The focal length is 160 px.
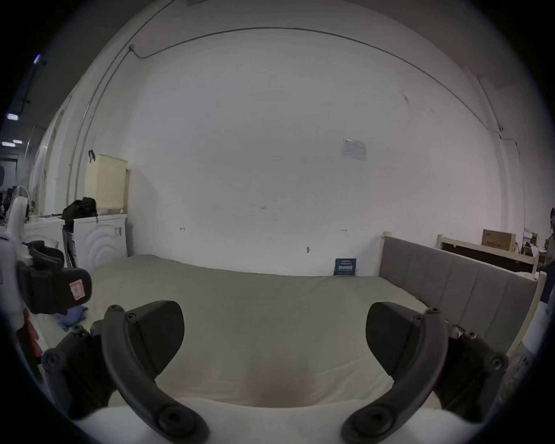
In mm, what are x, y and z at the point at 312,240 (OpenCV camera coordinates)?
(246, 126, 1148)

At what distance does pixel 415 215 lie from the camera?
3.716ft

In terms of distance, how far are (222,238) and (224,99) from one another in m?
1.14

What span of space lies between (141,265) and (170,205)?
52.1cm

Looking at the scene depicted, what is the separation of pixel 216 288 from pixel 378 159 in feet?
4.84

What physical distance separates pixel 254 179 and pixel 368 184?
864 mm

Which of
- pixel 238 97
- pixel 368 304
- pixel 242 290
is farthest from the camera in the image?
pixel 238 97

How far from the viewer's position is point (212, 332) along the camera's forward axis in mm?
468

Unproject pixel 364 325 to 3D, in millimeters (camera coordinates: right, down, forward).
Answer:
(346, 414, 513)

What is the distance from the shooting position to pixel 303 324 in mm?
562

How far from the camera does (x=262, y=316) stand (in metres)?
0.61

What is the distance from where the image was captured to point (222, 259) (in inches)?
45.52

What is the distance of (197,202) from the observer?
1134 mm

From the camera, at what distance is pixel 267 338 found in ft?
1.55

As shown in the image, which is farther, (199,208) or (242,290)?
(199,208)

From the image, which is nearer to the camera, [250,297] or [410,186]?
[250,297]

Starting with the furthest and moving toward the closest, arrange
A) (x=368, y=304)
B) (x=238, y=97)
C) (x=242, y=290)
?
(x=238, y=97) → (x=242, y=290) → (x=368, y=304)

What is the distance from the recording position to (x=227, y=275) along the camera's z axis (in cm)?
101.6

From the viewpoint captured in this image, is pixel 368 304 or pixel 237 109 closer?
pixel 368 304

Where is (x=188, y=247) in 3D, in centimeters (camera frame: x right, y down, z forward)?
(-69.9, 19.2, 115.5)

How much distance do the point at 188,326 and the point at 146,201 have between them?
1.21 meters

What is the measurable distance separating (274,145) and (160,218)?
108.3cm

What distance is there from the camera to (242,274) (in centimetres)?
106.5
